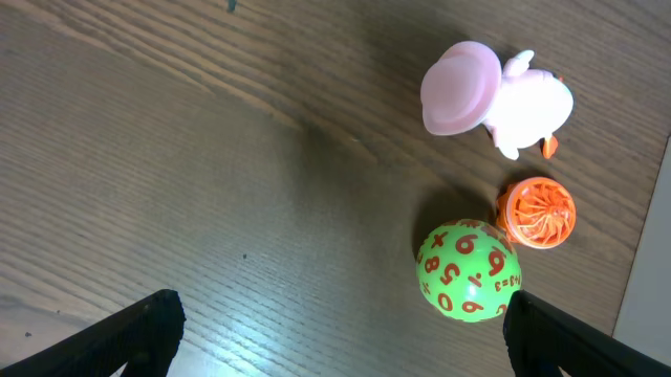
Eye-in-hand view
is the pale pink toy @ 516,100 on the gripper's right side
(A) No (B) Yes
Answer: B
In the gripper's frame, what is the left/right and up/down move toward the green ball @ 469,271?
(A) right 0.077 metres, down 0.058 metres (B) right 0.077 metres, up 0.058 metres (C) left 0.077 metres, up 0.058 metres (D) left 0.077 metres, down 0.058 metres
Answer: A
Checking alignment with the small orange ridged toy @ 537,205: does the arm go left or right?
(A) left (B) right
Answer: B
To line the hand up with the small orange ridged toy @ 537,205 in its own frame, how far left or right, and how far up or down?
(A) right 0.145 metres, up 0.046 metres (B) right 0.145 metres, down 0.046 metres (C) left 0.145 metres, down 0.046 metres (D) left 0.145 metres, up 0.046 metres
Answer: B
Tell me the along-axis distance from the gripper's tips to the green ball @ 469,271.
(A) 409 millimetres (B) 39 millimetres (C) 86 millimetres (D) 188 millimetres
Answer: C
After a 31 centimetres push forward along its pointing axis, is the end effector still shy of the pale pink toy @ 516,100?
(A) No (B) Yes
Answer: A
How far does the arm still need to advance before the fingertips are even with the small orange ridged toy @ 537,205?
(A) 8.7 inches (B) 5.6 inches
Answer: B
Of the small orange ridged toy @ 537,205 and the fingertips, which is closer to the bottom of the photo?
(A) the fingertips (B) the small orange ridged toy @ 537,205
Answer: A
